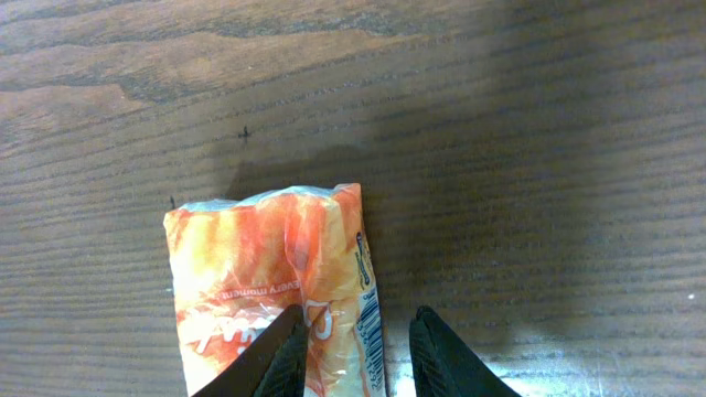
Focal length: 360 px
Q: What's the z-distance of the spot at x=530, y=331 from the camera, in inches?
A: ~3.8 in
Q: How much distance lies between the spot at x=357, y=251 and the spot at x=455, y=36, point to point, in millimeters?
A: ~64 mm
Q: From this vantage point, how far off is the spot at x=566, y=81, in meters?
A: ~0.091 m
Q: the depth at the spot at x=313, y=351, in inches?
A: ~3.7 in
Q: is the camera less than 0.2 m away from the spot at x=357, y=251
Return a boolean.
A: True
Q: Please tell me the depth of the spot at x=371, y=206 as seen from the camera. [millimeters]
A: ~107 mm
